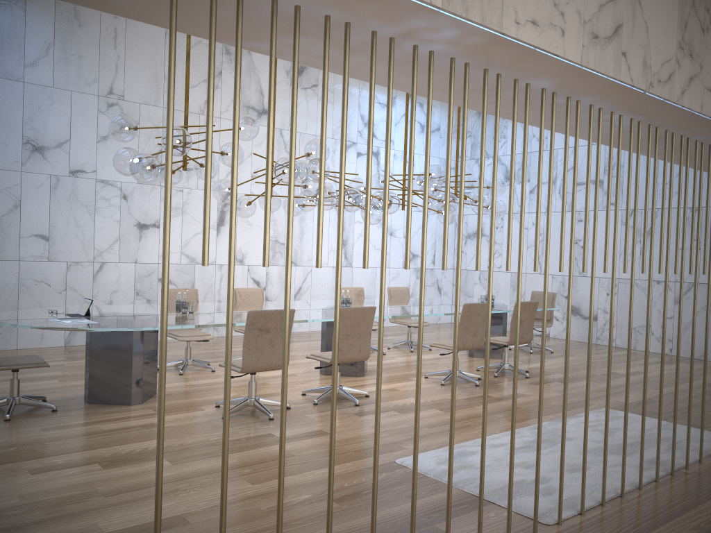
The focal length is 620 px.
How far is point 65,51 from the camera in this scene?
892 centimetres

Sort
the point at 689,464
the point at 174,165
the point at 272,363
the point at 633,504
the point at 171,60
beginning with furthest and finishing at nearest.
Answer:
1. the point at 174,165
2. the point at 272,363
3. the point at 689,464
4. the point at 633,504
5. the point at 171,60

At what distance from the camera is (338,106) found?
1204 cm

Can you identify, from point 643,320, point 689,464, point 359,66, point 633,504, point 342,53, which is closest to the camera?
point 342,53

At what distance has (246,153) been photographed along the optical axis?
35.5 feet

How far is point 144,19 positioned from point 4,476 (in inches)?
122

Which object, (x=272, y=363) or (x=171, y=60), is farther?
(x=272, y=363)

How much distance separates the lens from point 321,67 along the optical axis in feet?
10.6

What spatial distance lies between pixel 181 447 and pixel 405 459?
1.71 metres

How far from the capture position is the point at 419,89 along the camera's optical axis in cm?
359

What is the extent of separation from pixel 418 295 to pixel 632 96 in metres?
10.2

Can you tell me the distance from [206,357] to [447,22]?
6.89 m

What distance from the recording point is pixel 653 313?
1070 cm

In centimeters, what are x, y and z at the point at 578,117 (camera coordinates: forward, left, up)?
(351, -127, 85)

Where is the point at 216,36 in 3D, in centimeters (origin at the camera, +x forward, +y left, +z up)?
(282, 63, 105)

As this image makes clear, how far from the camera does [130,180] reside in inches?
377

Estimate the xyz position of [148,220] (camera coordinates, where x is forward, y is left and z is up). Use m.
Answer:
(9.79, 3.28, 0.73)

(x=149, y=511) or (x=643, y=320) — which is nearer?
(x=149, y=511)

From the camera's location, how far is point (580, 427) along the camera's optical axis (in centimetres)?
560

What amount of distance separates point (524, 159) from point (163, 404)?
218 centimetres

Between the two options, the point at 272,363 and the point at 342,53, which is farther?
the point at 272,363

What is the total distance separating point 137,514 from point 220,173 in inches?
304

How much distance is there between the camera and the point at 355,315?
618 centimetres
